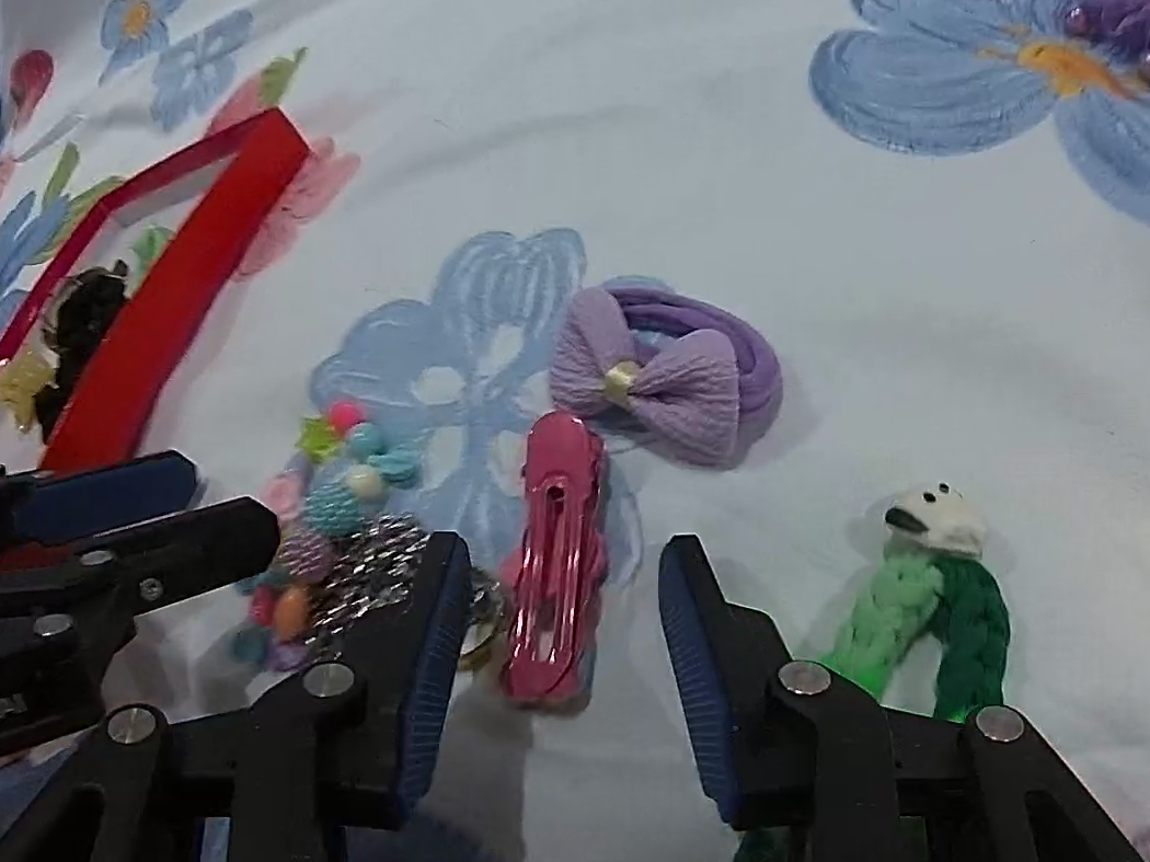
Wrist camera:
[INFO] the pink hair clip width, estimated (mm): 18
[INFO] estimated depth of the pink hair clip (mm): 127
